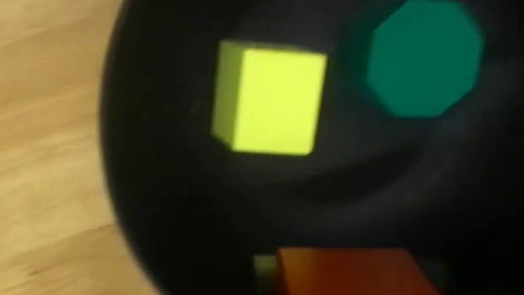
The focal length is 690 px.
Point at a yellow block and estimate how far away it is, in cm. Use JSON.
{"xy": [268, 75], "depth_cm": 23.2}
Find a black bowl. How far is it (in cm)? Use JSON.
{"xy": [485, 187], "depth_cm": 25.1}
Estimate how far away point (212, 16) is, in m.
0.249
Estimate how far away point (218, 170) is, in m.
0.267
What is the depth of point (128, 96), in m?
0.216
